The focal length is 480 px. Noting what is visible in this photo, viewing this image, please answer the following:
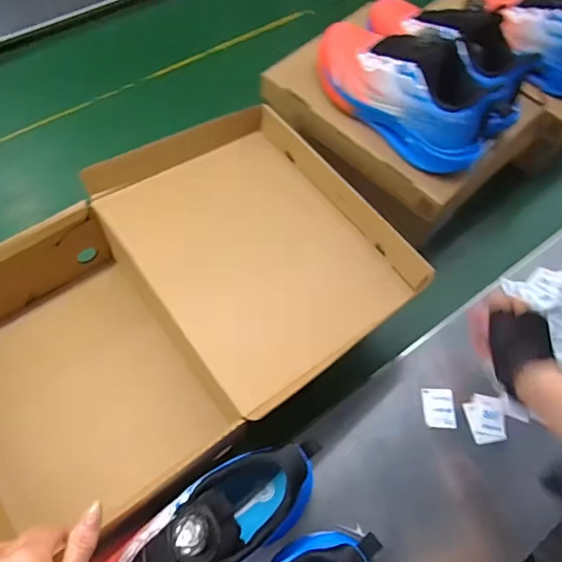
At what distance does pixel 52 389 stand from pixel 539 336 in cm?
61.3

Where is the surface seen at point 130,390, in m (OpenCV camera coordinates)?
(-0.224, 0.163, 0.721)

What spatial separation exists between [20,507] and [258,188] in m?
0.525

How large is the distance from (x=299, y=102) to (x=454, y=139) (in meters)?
0.214

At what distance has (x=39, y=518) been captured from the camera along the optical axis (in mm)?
644

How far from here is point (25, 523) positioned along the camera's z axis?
0.635 m

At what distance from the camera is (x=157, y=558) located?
0.405m

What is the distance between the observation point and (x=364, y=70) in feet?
2.014

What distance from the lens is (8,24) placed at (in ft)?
3.335

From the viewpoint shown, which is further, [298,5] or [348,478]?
[298,5]

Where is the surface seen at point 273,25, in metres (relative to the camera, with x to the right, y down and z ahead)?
(-0.014, -0.486, 0.920)

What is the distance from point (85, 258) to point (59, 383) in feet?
0.617

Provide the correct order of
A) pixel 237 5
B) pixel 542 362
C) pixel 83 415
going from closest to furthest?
pixel 542 362, pixel 83 415, pixel 237 5

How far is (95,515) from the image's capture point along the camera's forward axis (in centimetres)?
38.9

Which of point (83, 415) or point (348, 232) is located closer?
point (348, 232)

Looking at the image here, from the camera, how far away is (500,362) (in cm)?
48.2

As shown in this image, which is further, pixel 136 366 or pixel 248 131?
pixel 136 366

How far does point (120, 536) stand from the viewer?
17.80 inches

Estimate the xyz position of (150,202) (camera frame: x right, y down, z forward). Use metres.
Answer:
(-0.164, -0.099, 0.611)

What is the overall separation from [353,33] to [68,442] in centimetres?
67.6

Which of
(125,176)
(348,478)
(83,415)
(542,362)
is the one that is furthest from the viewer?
(83,415)

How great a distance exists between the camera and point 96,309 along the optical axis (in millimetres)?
693

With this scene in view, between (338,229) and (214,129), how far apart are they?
0.207m
